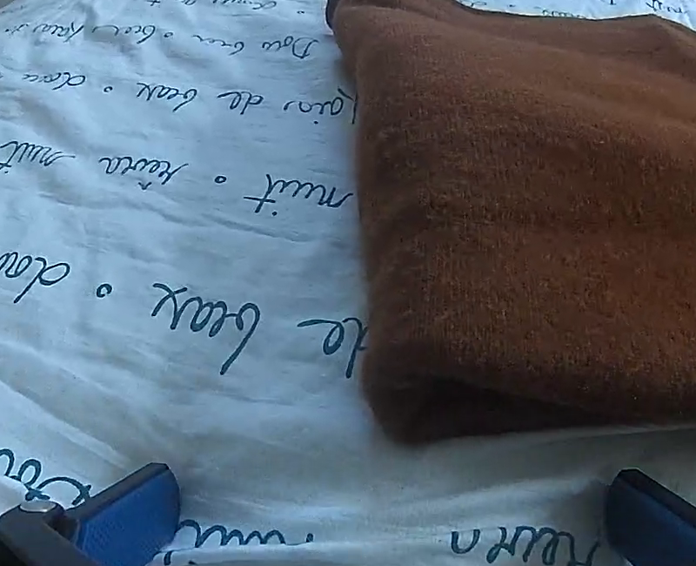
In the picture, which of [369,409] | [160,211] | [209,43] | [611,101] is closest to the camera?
[369,409]

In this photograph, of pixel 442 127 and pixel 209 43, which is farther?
pixel 209 43

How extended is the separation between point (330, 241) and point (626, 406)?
4.22 inches

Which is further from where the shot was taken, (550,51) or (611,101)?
(550,51)

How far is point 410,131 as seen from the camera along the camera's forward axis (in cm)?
17.1

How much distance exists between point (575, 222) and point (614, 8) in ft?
1.180

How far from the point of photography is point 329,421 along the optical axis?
14.8cm

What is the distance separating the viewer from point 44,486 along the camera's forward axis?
0.139 meters

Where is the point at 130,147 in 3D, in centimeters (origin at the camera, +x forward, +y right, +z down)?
(25.9, -9.2, -5.7)

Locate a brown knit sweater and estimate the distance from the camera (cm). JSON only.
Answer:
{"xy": [622, 210], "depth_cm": 15.2}

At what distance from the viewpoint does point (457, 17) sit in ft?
0.951

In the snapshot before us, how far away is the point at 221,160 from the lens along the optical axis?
0.247 meters

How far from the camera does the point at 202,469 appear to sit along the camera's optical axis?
0.466 ft

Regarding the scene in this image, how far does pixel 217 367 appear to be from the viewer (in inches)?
6.49

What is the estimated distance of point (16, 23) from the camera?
390mm

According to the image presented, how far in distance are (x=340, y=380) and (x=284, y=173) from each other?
0.105 m

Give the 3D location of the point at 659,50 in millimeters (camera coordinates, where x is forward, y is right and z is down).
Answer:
(260, 140, -109)

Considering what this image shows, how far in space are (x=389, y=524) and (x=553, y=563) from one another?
0.034 metres
